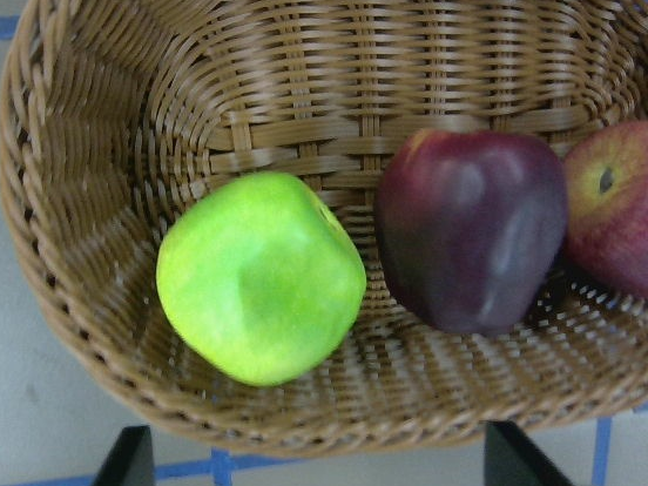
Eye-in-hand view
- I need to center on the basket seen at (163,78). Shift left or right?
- Left
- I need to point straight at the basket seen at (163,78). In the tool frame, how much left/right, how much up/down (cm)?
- 6.3 cm left and 12.4 cm up
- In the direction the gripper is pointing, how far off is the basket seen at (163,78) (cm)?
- Approximately 9.8 cm
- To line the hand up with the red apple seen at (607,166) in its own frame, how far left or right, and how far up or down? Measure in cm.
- 13.5 cm right and 8.3 cm up
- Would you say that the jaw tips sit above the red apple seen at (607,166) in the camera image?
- No
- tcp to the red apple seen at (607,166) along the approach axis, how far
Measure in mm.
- Approximately 86 mm
